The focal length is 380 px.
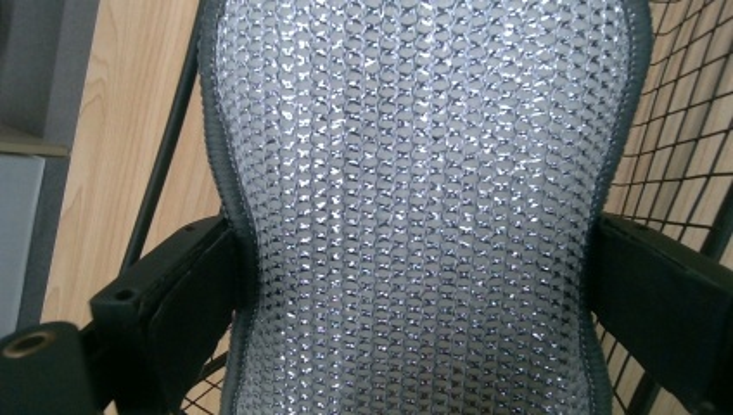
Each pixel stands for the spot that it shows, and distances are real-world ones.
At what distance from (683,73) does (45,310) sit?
17.19 inches

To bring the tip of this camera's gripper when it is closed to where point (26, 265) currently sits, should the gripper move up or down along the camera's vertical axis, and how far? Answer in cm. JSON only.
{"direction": "down", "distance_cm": 15.7}

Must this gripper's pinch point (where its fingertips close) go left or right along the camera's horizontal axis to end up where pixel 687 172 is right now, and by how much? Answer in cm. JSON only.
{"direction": "right", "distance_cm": 12.9}

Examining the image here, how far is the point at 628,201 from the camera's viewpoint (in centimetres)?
16.9

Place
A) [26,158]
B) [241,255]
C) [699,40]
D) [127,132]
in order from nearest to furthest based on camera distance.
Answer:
[241,255] → [699,40] → [127,132] → [26,158]

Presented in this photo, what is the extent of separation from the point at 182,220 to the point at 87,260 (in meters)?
0.097

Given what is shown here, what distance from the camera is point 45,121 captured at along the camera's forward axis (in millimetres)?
1123

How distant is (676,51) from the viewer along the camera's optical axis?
6.29 inches

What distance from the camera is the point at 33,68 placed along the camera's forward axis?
1.129 metres

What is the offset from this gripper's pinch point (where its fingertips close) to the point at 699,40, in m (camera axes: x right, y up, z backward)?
(0.130, 0.078, -0.044)

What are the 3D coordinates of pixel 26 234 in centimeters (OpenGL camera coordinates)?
(-95.5, -7.4, -104.6)

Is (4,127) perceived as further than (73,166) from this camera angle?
Yes

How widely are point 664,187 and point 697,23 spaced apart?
70mm

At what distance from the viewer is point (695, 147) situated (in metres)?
0.159

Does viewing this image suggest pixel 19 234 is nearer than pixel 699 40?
No

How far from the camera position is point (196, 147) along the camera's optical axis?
0.791ft

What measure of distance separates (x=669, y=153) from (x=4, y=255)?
1.412m

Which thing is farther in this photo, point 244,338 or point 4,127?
point 4,127

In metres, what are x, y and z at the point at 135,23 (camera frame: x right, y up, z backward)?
(-0.156, 0.124, -0.250)

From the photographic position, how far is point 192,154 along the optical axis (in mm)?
242

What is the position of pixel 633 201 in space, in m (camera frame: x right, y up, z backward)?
(0.120, 0.003, -0.168)

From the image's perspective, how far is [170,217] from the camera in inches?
9.90

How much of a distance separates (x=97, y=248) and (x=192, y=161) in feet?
0.360

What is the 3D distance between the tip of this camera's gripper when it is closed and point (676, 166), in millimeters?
137

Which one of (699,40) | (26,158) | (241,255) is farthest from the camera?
(26,158)

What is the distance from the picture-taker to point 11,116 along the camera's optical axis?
1.174 metres
